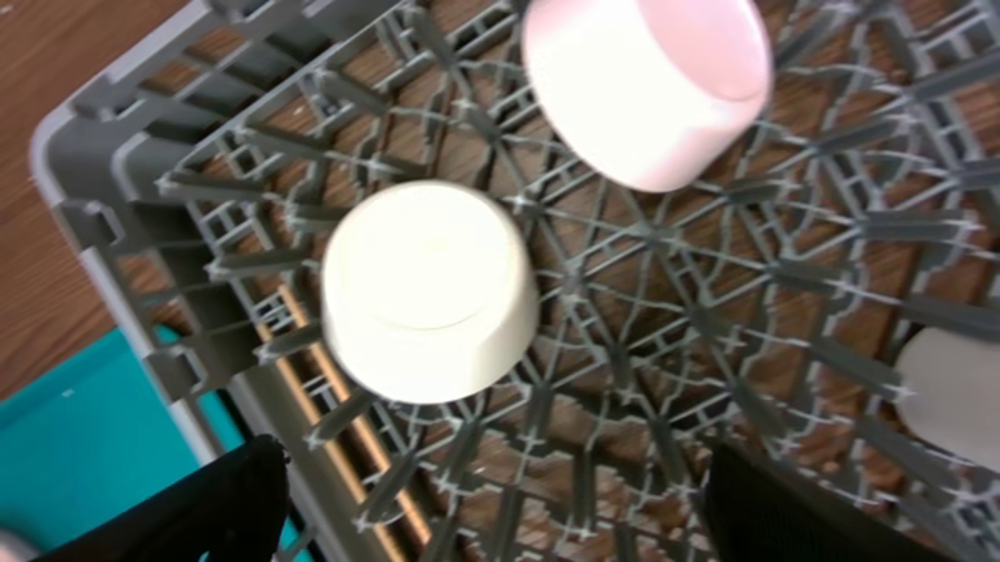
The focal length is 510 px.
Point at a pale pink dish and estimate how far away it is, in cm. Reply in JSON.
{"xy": [650, 75], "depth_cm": 19.2}
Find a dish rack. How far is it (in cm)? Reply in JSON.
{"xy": [741, 289], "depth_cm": 29.7}
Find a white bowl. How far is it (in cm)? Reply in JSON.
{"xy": [428, 278], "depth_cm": 23.6}
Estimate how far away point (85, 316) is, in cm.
39.4
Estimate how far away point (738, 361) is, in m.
0.30
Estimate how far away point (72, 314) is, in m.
0.40
